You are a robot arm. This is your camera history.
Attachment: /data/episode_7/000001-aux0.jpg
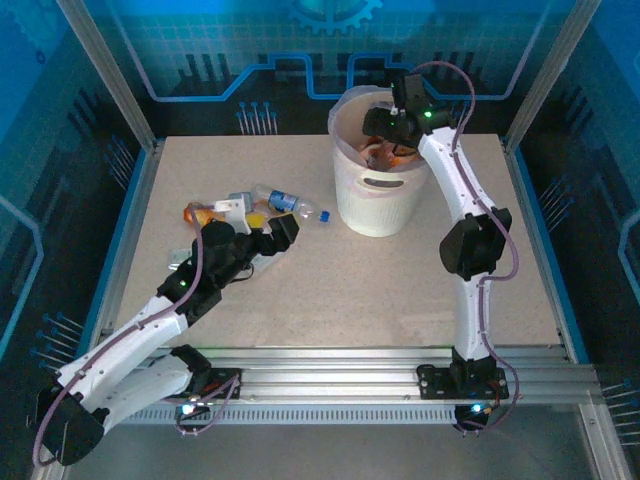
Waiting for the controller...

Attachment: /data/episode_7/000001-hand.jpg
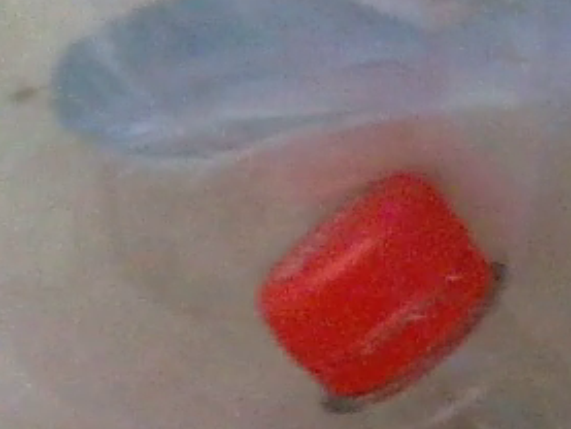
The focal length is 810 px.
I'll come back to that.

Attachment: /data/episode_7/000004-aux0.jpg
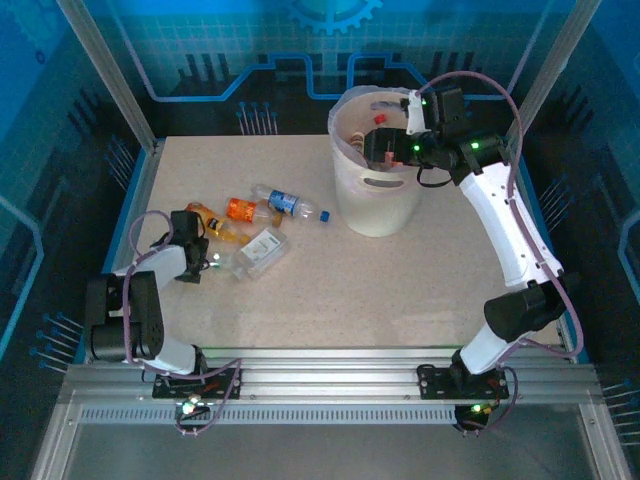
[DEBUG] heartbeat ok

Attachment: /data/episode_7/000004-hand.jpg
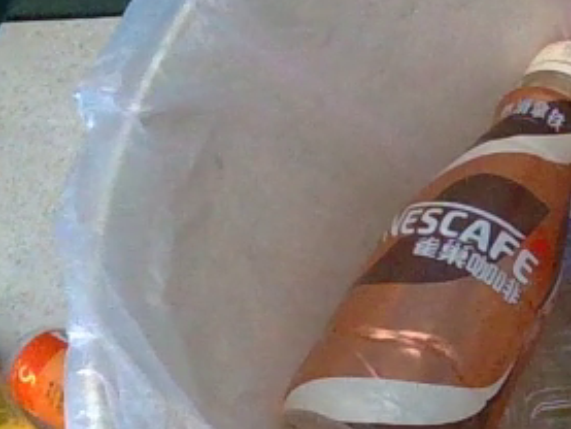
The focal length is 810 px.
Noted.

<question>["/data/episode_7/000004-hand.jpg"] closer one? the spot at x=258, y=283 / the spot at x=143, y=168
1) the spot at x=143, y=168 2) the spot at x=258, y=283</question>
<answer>1</answer>
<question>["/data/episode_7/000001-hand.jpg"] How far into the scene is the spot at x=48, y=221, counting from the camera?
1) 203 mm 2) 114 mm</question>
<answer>2</answer>
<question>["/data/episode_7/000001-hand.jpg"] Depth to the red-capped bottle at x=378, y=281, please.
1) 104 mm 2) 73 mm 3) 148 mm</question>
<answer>1</answer>
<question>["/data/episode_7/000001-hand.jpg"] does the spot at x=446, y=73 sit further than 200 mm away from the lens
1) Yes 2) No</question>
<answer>2</answer>
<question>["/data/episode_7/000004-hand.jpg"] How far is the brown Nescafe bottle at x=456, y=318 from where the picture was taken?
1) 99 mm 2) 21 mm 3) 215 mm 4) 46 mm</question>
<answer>3</answer>
